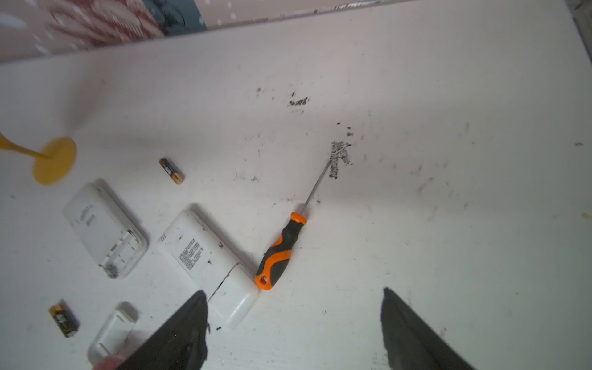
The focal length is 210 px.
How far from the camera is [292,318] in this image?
0.217 metres

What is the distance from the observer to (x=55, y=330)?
0.834 feet

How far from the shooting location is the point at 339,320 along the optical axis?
0.209 meters

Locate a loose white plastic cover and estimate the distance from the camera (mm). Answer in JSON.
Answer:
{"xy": [112, 326], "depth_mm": 243}

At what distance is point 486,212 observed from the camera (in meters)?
0.212

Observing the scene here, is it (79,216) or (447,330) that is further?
(79,216)

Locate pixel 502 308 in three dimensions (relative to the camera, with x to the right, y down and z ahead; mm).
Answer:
(190, 109, 190)

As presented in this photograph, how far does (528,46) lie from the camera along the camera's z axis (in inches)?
9.85

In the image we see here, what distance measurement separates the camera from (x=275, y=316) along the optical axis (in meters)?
0.220

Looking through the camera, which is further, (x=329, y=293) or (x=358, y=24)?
(x=358, y=24)

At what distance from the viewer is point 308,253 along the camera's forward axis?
230 mm

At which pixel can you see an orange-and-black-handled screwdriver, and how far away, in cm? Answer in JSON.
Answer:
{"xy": [279, 253], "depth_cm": 21.4}

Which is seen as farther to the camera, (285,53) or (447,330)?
(285,53)

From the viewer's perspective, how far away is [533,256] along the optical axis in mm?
196

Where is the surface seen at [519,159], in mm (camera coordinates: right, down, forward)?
(238, -22, 219)

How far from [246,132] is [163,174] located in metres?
0.128

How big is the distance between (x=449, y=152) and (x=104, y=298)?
44.0cm

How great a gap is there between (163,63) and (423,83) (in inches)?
15.53

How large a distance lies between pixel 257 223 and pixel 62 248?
0.277 metres
